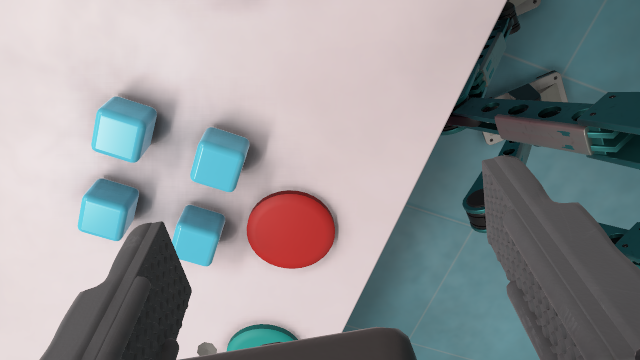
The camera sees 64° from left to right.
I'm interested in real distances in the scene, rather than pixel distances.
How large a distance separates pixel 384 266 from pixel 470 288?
0.887ft

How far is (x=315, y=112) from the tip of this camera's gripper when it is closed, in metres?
0.23

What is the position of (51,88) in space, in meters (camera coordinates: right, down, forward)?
(-0.193, -0.066, 0.370)

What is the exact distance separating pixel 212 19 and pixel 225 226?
0.540 ft

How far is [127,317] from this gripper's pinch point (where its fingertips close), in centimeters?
6.3

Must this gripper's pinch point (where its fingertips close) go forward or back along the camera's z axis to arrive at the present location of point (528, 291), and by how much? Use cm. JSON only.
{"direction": "back", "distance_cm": 3.6}

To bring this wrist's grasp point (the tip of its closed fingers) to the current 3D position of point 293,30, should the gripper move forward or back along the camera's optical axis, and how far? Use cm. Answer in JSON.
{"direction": "forward", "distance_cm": 19.4}

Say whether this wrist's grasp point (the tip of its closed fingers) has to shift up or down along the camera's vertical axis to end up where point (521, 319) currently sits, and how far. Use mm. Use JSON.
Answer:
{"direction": "down", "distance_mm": 19}

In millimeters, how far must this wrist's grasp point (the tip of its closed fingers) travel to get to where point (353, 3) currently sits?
229

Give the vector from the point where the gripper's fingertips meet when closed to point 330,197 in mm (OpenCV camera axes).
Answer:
(6, -1, 253)

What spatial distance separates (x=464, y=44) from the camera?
1.166 feet

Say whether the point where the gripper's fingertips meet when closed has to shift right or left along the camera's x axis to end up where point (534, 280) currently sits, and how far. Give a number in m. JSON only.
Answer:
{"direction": "right", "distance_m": 0.046}

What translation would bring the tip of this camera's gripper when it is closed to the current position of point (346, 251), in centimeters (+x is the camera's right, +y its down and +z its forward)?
(2.0, 4.5, 27.6)

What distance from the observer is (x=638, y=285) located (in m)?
0.09

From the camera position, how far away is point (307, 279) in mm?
447

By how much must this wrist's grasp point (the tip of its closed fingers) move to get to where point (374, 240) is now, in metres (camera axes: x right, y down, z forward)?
(0.043, 0.035, 0.271)

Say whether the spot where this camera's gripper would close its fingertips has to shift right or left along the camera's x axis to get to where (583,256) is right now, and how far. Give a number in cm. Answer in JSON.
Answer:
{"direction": "right", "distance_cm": 5.0}

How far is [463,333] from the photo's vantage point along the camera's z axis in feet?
5.24

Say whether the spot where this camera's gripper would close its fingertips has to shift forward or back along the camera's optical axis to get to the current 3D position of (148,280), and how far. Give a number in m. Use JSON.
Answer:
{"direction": "back", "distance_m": 0.025}

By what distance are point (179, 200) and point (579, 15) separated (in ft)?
3.61
